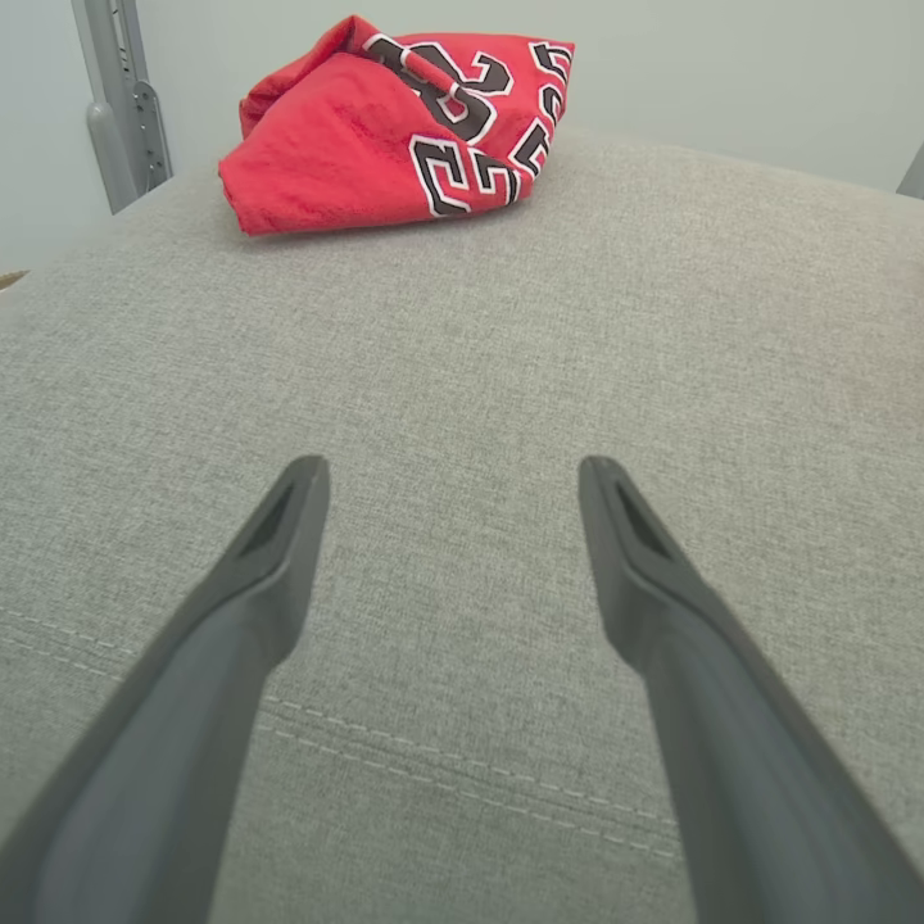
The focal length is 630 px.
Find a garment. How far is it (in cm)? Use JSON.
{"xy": [397, 126], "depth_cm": 29.9}
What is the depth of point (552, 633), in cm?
18.5
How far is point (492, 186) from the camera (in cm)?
31.0
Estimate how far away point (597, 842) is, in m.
0.168
